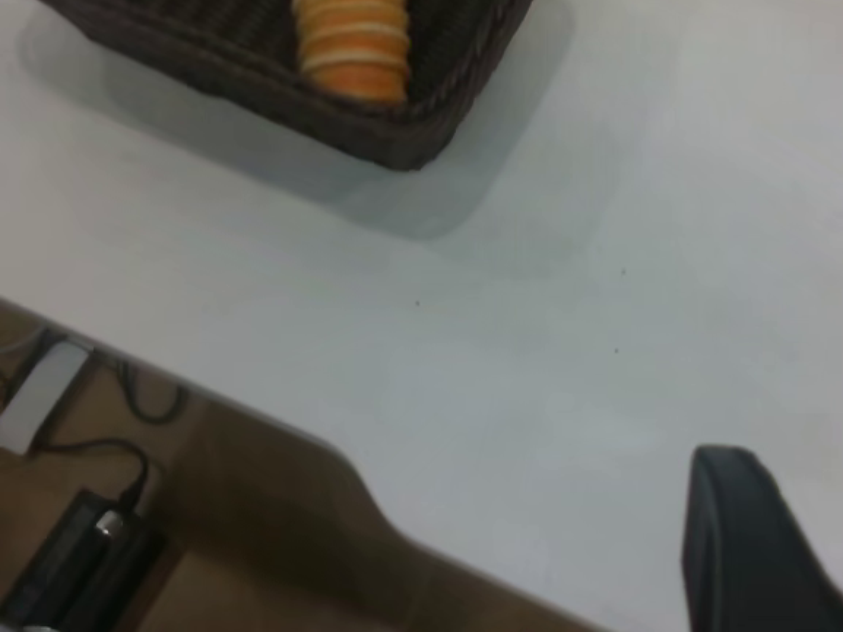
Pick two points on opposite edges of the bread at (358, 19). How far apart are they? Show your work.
Physical size ≈ 6.1 cm
Endpoints: (295, 19), (408, 19)
Size in pixels = 408 − 295 = 113 px
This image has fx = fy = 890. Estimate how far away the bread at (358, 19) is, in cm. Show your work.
Distance = focal length × physical size / size in pixels = 890 × 6.1 / 113 = 48.0 cm
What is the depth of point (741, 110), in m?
0.515
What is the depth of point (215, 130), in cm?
50.8
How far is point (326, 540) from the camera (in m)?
1.280
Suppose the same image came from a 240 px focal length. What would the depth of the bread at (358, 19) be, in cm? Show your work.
Distance = focal length × physical size / size in pixels = 240 × 6.1 / 113 = 13.0 cm
